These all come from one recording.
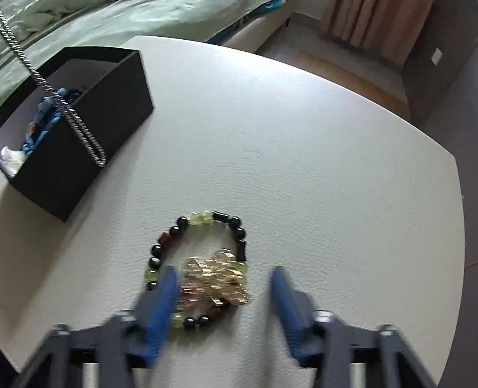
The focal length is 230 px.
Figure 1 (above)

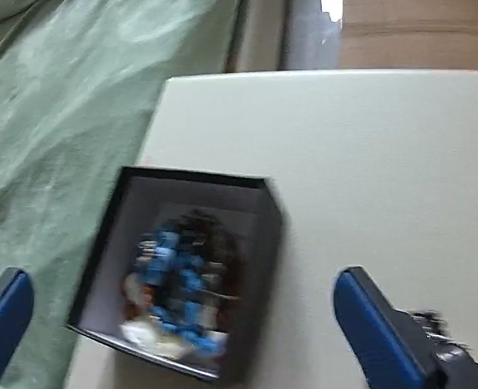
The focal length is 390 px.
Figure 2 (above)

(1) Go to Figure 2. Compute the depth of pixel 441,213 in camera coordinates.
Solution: Around 22.5 centimeters.
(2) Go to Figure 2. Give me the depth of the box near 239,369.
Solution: Around 20.5 centimeters.
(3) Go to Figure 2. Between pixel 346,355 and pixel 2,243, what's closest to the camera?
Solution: Pixel 346,355 is closer.
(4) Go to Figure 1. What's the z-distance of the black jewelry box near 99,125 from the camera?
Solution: 12.4 centimeters, roughly.
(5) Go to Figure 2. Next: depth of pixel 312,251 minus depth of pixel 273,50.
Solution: Roughly -48.8 centimeters.
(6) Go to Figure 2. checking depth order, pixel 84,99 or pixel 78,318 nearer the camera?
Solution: Pixel 78,318 is closer to the camera.
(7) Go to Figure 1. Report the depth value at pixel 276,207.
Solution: Around 13.8 centimeters.
